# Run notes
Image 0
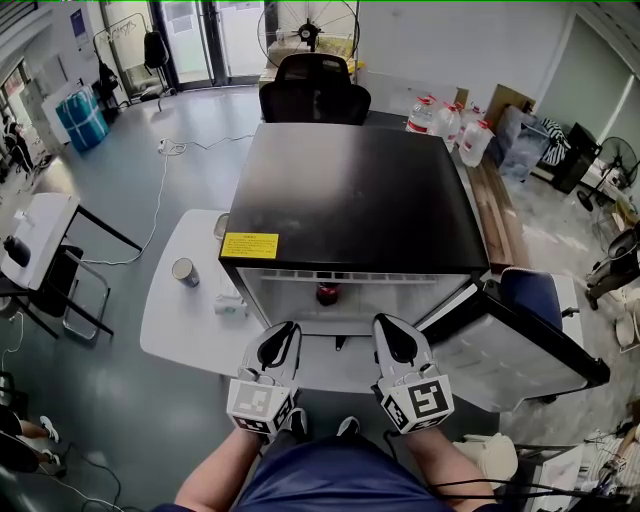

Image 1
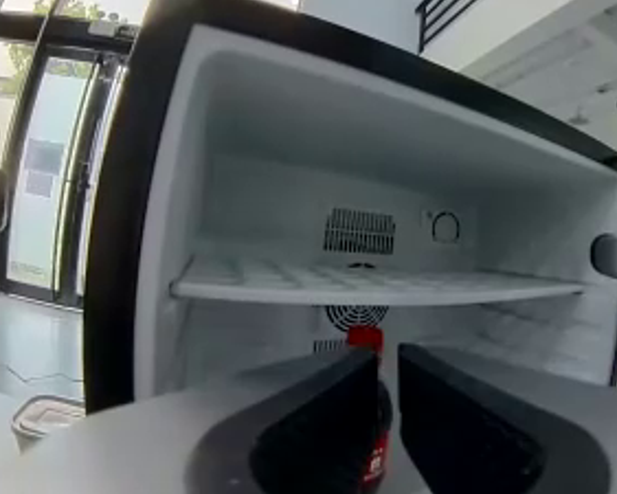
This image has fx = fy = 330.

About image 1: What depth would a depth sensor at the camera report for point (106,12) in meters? roughly 2.701m
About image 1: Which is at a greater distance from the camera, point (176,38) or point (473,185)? point (473,185)
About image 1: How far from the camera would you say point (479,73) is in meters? roughly 1.947m
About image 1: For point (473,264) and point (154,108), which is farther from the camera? point (473,264)
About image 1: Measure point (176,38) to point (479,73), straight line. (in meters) roughly 2.505m
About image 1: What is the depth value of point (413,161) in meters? roughly 0.268m
